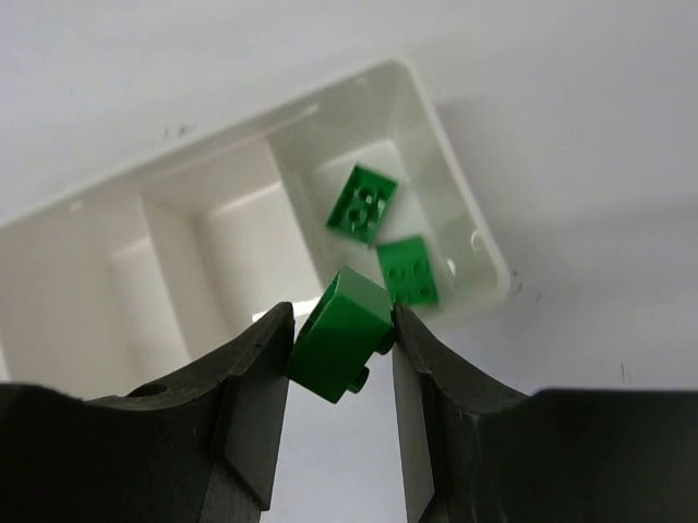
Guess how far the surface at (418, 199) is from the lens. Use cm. 30.0 cm.
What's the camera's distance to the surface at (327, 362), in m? Its depth is about 0.125 m.
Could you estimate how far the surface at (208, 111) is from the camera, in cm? I'd say 32.8 cm.
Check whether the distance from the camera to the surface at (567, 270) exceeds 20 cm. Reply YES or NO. YES
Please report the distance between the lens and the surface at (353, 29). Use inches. 12.7 in.
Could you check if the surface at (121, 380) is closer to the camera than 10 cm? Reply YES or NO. NO
